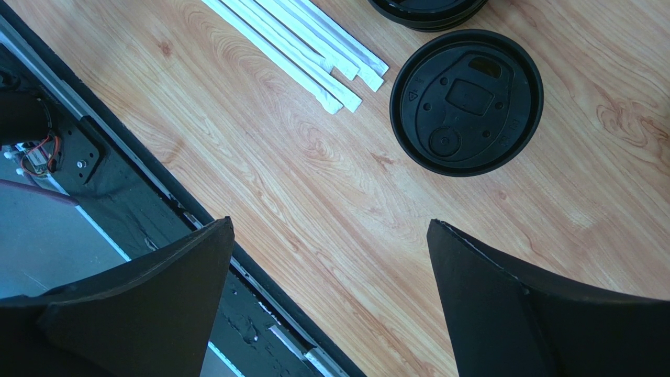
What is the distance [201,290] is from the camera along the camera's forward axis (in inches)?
4.50

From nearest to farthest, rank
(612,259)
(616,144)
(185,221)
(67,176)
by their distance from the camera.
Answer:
(616,144), (612,259), (185,221), (67,176)

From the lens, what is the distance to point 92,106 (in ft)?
1.415

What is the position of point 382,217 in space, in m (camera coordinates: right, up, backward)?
(0.053, -0.031, -0.345)

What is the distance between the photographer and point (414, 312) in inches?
14.44

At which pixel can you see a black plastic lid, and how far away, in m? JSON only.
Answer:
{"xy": [466, 102], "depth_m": 0.199}

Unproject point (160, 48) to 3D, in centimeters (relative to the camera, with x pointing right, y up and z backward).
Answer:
(-18.6, 15.1, -36.5)

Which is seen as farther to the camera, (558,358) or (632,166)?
(632,166)

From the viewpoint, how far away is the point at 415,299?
1.187 ft

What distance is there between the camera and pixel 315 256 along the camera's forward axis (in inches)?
15.14

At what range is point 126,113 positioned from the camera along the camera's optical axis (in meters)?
0.407

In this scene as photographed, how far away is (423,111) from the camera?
0.205 meters

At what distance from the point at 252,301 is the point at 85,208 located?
0.274 metres

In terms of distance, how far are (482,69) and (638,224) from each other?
0.704ft

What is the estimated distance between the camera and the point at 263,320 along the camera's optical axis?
0.437 m

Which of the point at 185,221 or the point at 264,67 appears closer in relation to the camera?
the point at 264,67

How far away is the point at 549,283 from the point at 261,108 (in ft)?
1.037

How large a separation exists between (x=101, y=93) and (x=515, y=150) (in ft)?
1.486
